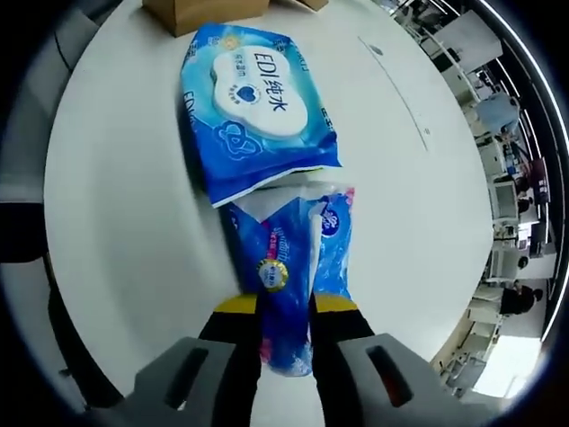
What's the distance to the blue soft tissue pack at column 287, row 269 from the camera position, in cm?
It's 9.3cm away.

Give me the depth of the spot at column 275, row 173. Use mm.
113mm from the camera.

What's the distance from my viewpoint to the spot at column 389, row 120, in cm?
Looks like 22.3cm.

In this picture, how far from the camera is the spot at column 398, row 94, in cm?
I'd say 24.7cm.

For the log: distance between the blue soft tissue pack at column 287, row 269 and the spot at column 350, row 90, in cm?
It comes to 24.1cm.

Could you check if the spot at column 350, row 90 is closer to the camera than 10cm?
no

